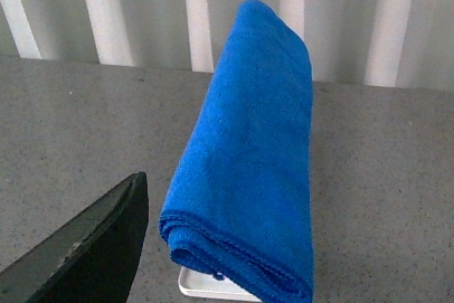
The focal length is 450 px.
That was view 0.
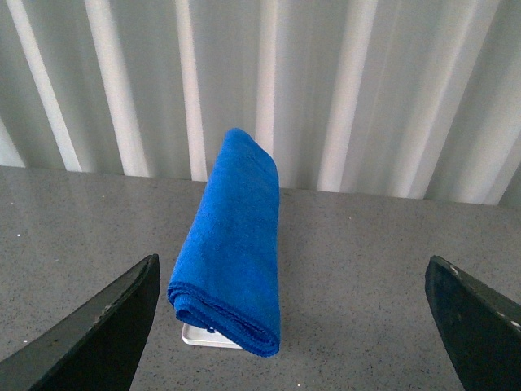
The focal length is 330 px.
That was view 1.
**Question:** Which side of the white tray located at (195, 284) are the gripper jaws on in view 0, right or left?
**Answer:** Right.

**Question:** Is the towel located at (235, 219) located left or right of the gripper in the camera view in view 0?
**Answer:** Left.

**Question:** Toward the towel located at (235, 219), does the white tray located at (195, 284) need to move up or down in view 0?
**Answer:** Up.

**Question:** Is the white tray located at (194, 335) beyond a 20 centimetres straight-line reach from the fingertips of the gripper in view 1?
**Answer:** Yep.

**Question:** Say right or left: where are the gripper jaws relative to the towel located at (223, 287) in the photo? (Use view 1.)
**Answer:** Right.

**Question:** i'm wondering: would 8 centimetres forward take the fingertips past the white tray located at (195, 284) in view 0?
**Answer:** Nope.

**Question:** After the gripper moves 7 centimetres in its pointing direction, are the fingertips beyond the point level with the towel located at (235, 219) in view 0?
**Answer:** Nope.

